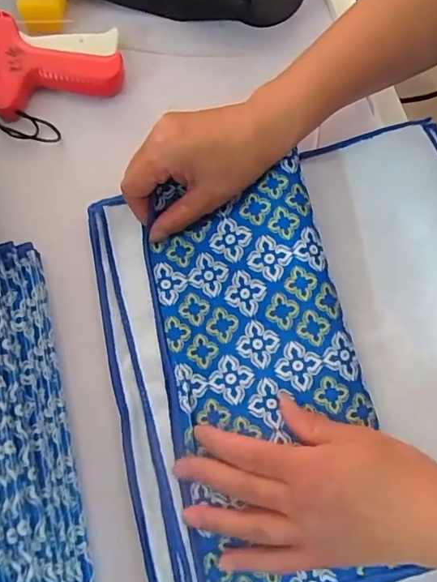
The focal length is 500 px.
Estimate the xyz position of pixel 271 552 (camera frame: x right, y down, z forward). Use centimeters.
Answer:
(3.2, 15.9, 32.9)

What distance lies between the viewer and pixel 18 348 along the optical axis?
334 millimetres

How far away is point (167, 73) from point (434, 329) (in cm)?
31.0

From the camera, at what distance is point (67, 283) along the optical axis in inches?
15.48

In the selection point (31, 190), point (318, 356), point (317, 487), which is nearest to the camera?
point (317, 487)

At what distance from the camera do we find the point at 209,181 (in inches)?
13.55

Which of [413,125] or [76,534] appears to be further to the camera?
[413,125]

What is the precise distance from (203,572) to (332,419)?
124 millimetres

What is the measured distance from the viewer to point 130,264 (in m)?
0.380

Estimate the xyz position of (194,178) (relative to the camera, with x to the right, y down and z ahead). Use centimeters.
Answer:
(-1.7, -7.9, 34.3)

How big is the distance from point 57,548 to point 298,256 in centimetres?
23.5

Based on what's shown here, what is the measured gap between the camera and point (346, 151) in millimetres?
410

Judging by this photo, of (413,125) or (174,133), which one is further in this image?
(413,125)

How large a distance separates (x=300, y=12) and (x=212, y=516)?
1.362ft

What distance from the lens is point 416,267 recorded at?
394 millimetres

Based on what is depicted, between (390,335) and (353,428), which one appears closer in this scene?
(353,428)

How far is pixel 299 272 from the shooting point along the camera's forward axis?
0.356m

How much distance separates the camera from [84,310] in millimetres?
388

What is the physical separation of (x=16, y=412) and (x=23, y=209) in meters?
0.173

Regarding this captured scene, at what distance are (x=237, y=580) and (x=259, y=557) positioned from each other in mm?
22

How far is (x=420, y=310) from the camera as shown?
38.2 cm

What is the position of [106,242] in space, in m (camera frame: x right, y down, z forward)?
(-0.085, -0.037, 0.379)

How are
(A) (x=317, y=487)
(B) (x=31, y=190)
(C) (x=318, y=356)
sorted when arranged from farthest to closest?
(B) (x=31, y=190) > (C) (x=318, y=356) > (A) (x=317, y=487)
